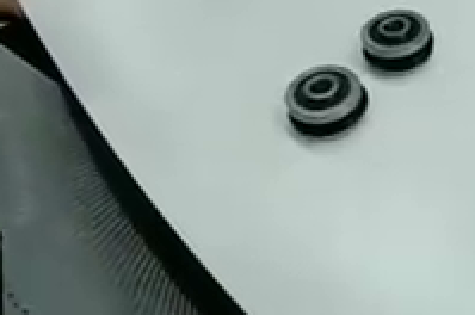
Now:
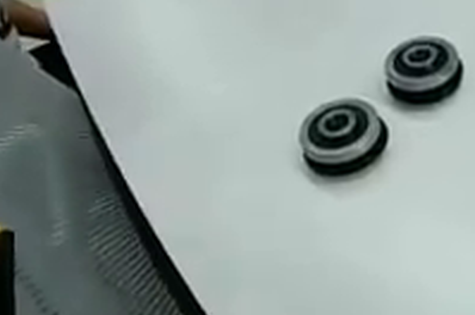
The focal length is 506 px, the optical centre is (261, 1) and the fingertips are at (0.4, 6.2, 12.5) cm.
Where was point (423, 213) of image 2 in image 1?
[405, 176]
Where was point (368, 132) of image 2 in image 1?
[350, 96]
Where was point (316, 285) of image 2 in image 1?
[308, 236]
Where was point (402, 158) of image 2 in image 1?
[381, 122]
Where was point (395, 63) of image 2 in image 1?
[370, 32]
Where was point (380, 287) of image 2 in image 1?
[370, 237]
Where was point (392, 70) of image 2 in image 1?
[368, 38]
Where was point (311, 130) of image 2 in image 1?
[297, 92]
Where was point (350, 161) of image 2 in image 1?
[333, 122]
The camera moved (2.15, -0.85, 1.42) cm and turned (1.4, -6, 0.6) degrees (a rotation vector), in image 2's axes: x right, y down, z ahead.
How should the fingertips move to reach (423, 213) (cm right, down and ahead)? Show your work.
In image 1: (405, 176)
Lens distortion: too large to triangulate
Estimated depth ≈ 20.4 cm
Right of the camera ≈ 7.2 cm
Down from the camera ≈ 9.5 cm
Offset = (right, down, depth) - fingertips = (7.2, 9.5, 20.4) - (0.4, 6.2, 12.5) = (6.8, 3.3, 7.9) cm
Would closing now pinch that exact spot? no
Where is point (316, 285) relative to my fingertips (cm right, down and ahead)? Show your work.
In image 1: (308, 236)
Lens distortion: large, but it has little effect on this depth
Corrected for the turn = (308, 236) rotated by (-1.4, 6, -0.6) degrees = (366, 254)
Parallax in x = 366 - 316 = 50 px
Pixels from centre = 366 - 261 = 105 px
Depth = (focal length × move right - pixels from centre × move ahead) / parallax = (506 × 2.15 - 105 × 1.42) / 50 = (1087.9 - 149.1) / 50 = 938.8 / 50 = 18.8 cm
Right of the camera ≈ 2.3 cm
Down from the camera ≈ 12.0 cm
Offset = (right, down, depth) - fingertips = (2.3, 12.0, 18.8) - (0.4, 6.2, 12.5) = (1.9, 5.8, 6.3) cm
Would closing now pinch that exact spot? no
